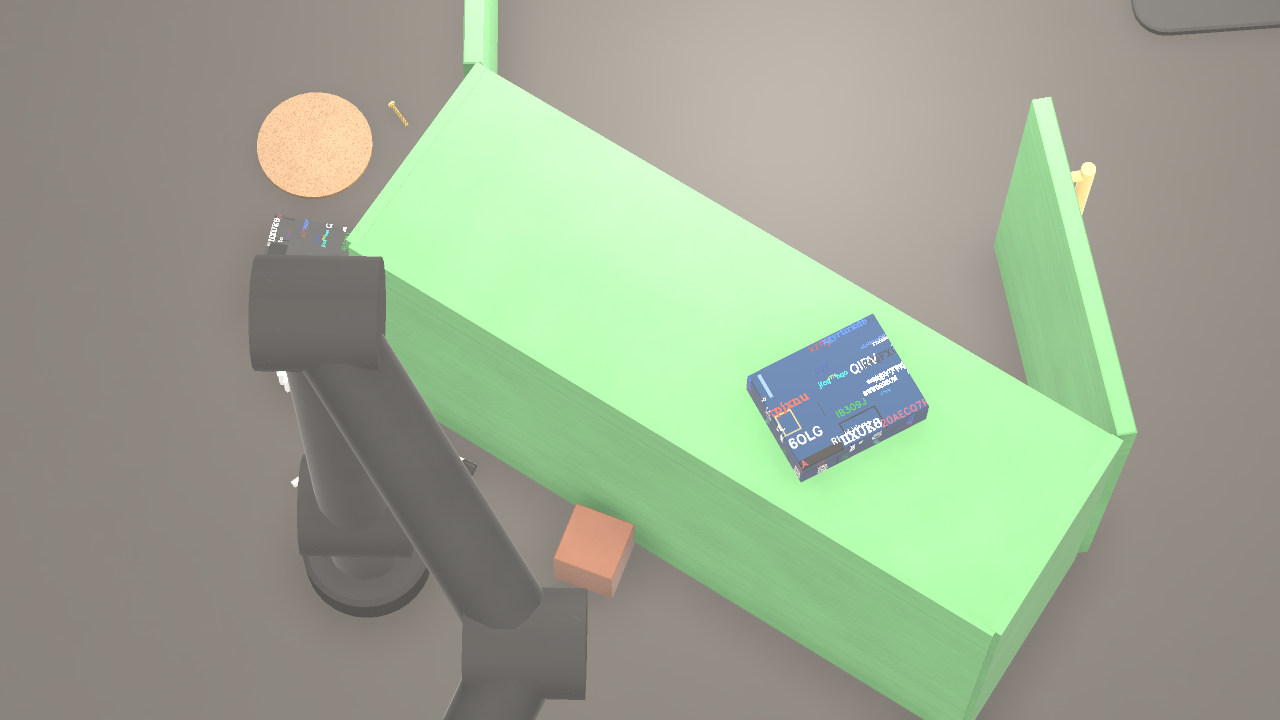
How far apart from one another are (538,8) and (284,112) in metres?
0.221

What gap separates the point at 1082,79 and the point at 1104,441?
48.3 centimetres

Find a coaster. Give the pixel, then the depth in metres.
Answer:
(314, 145), 2.616 metres

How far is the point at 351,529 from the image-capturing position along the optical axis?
2.348 metres

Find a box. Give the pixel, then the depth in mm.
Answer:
(837, 397), 2234 mm

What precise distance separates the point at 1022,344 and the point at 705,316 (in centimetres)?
35.7

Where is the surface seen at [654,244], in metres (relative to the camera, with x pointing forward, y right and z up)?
(2.303, 0.010, 0.080)

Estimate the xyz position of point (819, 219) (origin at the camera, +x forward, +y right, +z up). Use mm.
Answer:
(2599, 141, 110)

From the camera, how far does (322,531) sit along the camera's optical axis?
235.2cm

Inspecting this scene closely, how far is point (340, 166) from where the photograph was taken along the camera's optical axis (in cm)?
261.0

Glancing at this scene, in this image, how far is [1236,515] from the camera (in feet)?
8.241

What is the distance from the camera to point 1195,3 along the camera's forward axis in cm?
265.9

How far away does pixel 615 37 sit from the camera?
2.656 meters

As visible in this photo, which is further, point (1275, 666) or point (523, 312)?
point (1275, 666)

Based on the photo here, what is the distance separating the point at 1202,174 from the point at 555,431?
589mm

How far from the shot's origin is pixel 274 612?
2.481 meters

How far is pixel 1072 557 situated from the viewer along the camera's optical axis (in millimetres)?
2454

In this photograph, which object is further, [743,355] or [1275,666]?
[1275,666]
